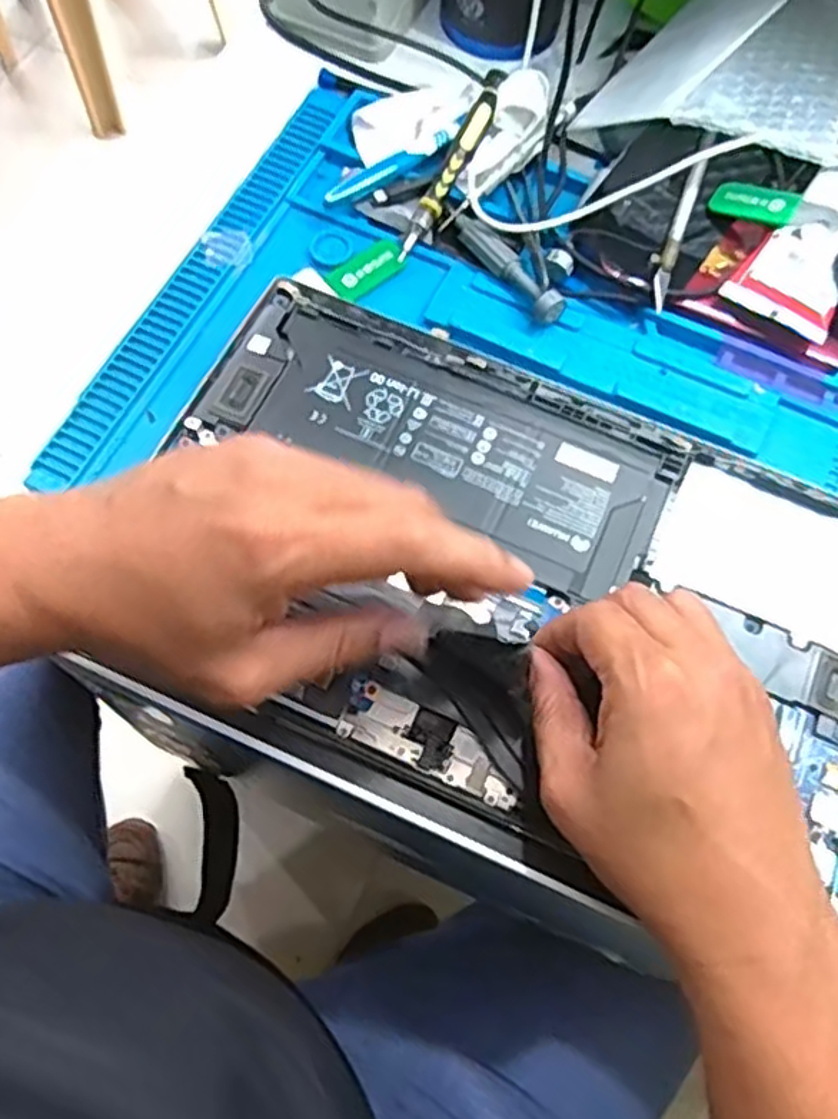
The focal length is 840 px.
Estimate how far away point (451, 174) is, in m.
0.47
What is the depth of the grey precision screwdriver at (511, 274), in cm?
45.6
